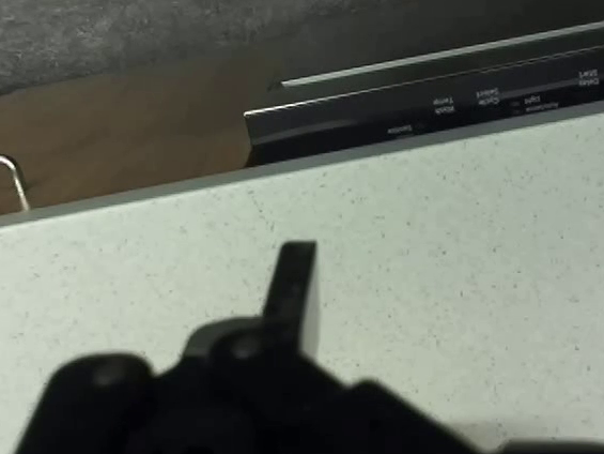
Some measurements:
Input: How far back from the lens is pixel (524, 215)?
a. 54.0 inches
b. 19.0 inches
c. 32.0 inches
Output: b. 19.0 inches
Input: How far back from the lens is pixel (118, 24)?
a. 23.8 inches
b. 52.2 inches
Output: b. 52.2 inches
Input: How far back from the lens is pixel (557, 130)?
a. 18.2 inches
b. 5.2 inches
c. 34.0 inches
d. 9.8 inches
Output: a. 18.2 inches
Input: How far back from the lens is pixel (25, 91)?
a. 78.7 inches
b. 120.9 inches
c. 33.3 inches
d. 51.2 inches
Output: d. 51.2 inches
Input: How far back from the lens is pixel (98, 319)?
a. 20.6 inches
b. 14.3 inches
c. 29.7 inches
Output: a. 20.6 inches
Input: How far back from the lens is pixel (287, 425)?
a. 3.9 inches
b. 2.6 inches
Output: a. 3.9 inches
